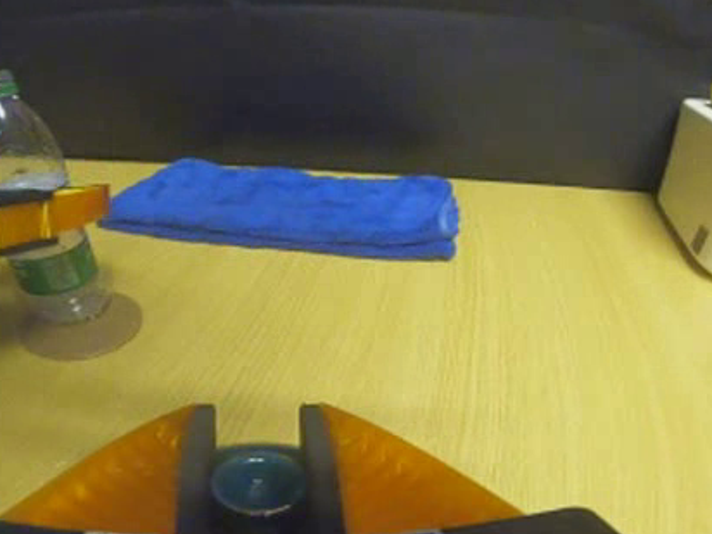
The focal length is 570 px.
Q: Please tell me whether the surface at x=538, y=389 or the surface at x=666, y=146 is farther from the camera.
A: surface at x=666, y=146
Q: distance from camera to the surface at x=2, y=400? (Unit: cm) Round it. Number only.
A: 33
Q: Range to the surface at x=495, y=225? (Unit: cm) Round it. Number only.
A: 58
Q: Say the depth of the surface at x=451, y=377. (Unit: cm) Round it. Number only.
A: 38
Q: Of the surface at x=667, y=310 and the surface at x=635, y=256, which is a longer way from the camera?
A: surface at x=635, y=256
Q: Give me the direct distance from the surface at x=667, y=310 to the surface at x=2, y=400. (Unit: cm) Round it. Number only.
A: 53
